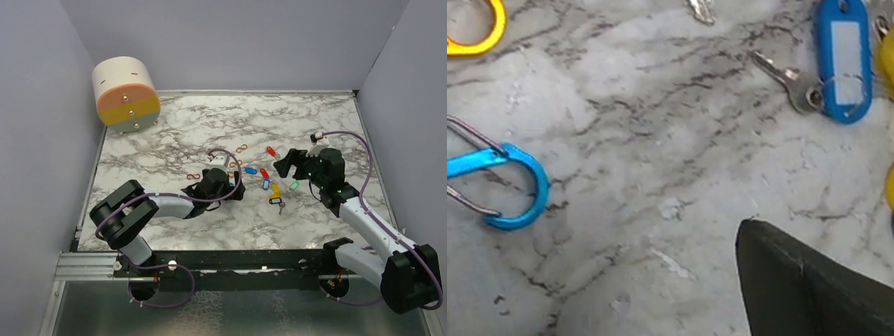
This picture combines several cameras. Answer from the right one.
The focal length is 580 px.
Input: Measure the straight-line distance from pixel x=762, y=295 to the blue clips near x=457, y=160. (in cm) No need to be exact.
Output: approximately 8cm
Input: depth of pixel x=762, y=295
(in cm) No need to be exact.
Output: approximately 13cm
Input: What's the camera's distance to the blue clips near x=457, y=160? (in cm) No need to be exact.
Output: approximately 15cm
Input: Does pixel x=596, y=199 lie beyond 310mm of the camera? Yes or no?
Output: no
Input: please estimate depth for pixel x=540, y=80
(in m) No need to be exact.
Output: approximately 0.17m
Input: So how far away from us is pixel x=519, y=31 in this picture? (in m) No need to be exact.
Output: approximately 0.16m
